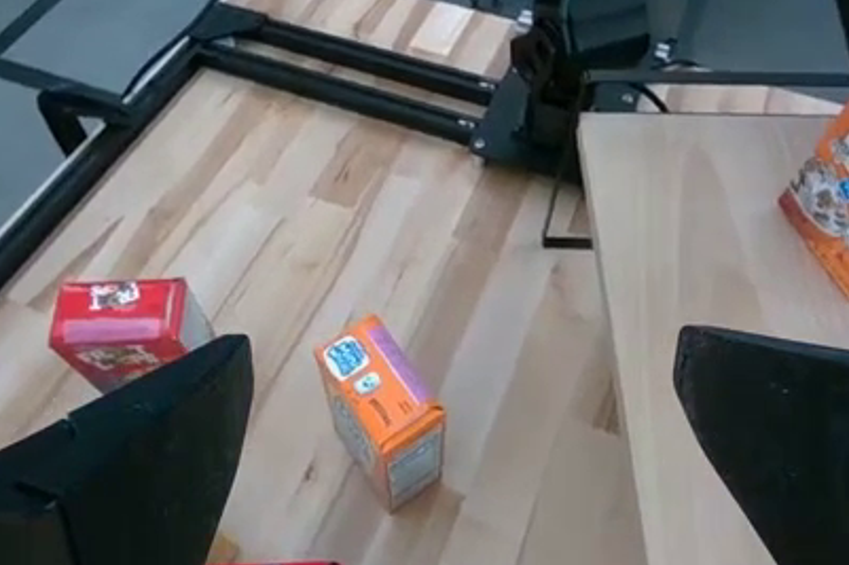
Give the distance from the end effector fingertips to the red box at (121, 326). Give it in m. Roughly is fine.
Answer:
0.33 m
In a straight line, how far is the small orange box at (388, 411) from the fingertips? Give it in m. Roughly is fine.
Answer:
0.26 m
